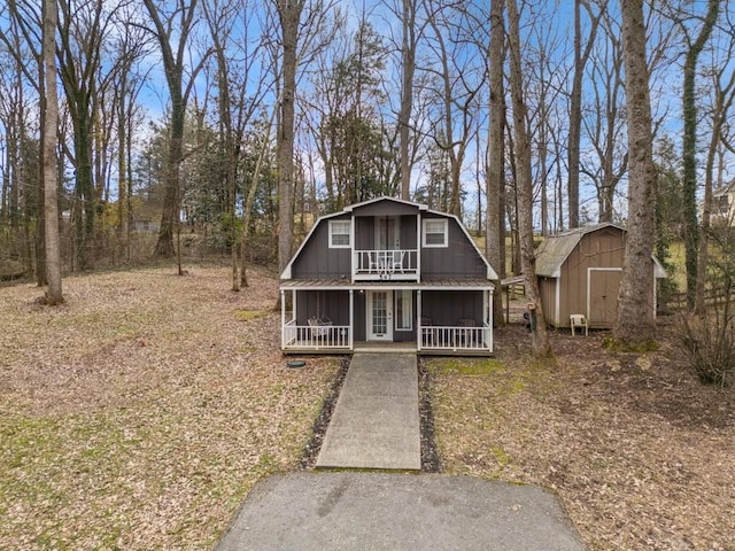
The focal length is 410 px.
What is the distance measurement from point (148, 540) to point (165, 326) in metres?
8.74

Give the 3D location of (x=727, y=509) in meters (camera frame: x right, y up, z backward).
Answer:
(3.75, -2.44, -4.30)

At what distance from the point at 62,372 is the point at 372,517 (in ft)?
24.8

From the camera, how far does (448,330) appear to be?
1042 centimetres

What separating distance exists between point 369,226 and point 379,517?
768 centimetres

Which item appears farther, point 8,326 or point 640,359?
point 8,326

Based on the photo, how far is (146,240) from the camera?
2595cm

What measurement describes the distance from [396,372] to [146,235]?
2361 centimetres

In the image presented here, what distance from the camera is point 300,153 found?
78.7 feet

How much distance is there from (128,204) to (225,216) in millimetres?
5376

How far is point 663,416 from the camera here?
20.9 ft

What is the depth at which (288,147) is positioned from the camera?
1372 cm

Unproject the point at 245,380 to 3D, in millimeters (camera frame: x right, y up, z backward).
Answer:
(-2476, -2127, -8344)

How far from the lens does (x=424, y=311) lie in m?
10.9

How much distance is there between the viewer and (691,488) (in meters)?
4.65

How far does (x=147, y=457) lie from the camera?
217 inches

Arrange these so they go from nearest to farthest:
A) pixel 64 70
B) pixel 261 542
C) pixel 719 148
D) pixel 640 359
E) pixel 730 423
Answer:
1. pixel 261 542
2. pixel 730 423
3. pixel 640 359
4. pixel 719 148
5. pixel 64 70

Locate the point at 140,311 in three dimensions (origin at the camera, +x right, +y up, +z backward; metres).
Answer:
(-7.15, -1.14, -13.00)

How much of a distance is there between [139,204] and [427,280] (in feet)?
67.0

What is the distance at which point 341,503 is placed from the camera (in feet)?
14.9

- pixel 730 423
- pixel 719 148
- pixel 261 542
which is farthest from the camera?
pixel 719 148

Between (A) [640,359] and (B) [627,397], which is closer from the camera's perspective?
(B) [627,397]
